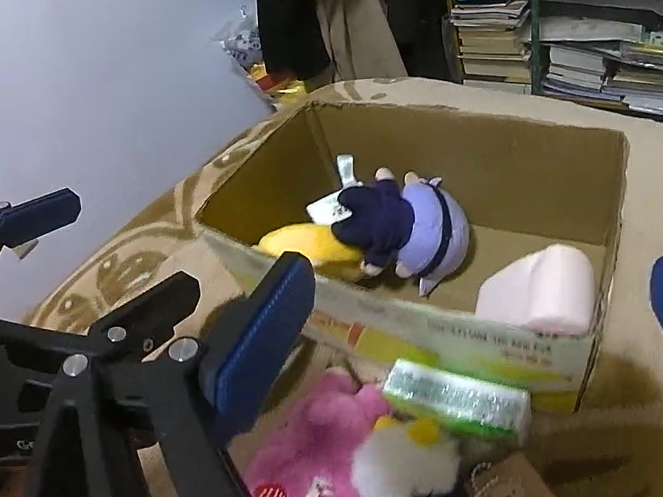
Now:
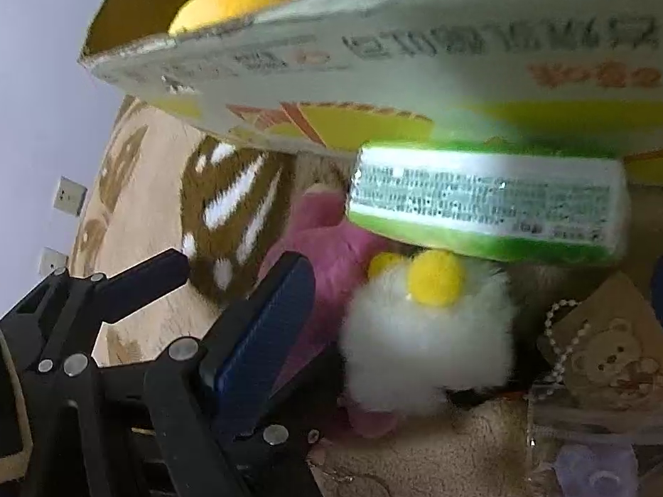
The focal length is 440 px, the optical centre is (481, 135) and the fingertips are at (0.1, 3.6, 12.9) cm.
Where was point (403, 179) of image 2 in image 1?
[418, 381]
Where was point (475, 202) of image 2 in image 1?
[454, 400]
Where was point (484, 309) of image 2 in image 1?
[445, 454]
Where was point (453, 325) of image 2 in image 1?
[428, 458]
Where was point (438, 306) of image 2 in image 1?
[422, 445]
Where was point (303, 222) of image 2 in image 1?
[327, 387]
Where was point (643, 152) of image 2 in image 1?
[541, 391]
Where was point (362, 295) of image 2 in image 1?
[374, 436]
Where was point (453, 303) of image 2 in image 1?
[430, 447]
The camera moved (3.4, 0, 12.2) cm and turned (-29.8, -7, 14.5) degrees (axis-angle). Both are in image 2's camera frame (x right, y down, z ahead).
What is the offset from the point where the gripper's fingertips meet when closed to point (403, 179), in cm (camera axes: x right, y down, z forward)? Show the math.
Same point in image 1: (418, 381)
Lens distortion: large, but it has little effect on this depth
With the camera's turn undone = (418, 381) rotated by (29.8, 7, -14.5) degrees = (506, 132)
Parallax in x = 506 - 403 = 103 px
Pixels from centre = 506 - 481 = 25 px
Depth = (focal length * move right - pixels from centre * move ahead) / parallax = (440 * 3.4 - 25 * 12.2) / 103 = (1496 - 305) / 103 = 1191 / 103 = 11.6 cm
Right of the camera = (x - centre x) * depth / focal length = (403 - 481) * 11.6 / 440 = -2.1 cm
Down from the camera = (y - centre y) * depth / focal length = (179 - 135) * 11.6 / 440 = 1.2 cm
From the fingertips = (right, down, depth) - fingertips = (-2.1, 1.2, 11.6) - (0.1, 3.6, 12.9) = (-2.2, -2.4, -1.3) cm
Between the fingers? no
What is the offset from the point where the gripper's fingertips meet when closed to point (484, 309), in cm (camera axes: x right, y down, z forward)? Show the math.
Same point in image 1: (445, 454)
Lens distortion: too large to triangulate
Depth: about 11.0 cm
Right of the camera: about 0.1 cm
Down from the camera: about 4.6 cm
From the fingertips = (right, down, depth) - fingertips = (0.1, 4.6, 11.0) - (0.1, 3.6, 12.9) = (0.0, 1.0, -1.9) cm
Between the fingers? yes
